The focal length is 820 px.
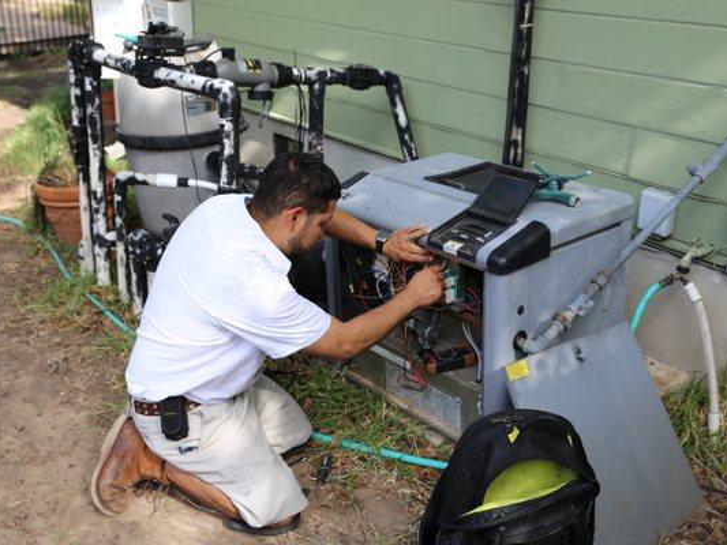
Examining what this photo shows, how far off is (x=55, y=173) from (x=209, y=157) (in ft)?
3.82

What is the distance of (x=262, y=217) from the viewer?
9.17 feet

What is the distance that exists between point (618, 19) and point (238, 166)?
174 cm

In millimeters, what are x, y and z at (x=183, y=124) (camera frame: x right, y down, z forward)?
(-1060, -871, 4838)

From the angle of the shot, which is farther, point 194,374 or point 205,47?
point 205,47

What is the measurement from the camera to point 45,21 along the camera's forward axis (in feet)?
48.1

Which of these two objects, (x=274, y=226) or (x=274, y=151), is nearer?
(x=274, y=226)

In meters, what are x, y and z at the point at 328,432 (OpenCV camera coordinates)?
(-0.15, 0.68, 3.51)

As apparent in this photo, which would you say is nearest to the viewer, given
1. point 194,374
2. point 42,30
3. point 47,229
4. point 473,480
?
point 473,480

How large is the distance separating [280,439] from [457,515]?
107 cm

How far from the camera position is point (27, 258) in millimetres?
5284

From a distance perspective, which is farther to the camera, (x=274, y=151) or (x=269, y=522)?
(x=274, y=151)

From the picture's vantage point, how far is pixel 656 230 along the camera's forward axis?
337 cm

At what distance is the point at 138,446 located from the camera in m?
3.18

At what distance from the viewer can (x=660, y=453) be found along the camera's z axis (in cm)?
288

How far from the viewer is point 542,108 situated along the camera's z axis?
12.4 ft

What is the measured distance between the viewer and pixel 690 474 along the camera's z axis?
2.93m

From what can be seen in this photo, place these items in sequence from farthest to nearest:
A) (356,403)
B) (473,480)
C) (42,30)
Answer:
(42,30)
(356,403)
(473,480)

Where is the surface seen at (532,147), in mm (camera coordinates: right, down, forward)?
(795, -587, 3874)

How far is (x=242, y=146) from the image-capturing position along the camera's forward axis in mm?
6135

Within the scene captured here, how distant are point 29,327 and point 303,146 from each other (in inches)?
77.2

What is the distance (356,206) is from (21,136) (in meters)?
5.27

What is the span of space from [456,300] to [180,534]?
4.32 feet
